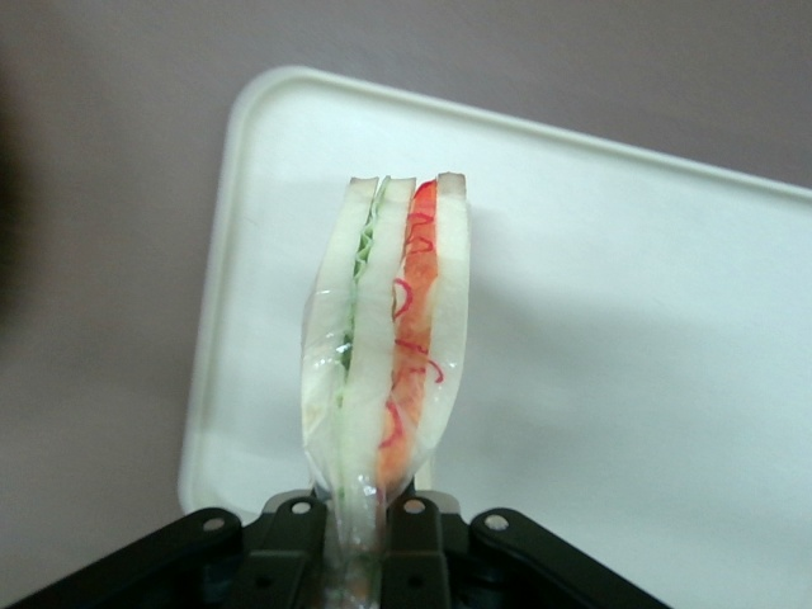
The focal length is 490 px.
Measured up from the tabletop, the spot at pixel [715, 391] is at 0.0 centimeters.
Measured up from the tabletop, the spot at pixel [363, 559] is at 15.3 centimeters.
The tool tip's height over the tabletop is 10.9 centimeters.
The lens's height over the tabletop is 25.6 centimeters.
